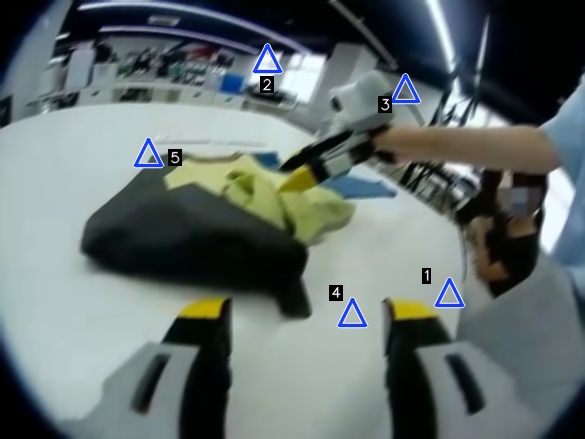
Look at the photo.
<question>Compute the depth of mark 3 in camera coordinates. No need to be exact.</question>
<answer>Somewhere near 365 centimeters.</answer>
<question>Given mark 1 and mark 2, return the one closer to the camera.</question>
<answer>Mark 1 is closer to the camera.</answer>
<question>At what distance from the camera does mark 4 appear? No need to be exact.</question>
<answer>18 centimeters from the camera.</answer>
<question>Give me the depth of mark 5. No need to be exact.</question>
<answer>It's 31 centimeters away.</answer>
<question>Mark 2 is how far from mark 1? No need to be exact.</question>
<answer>768 centimeters or so.</answer>
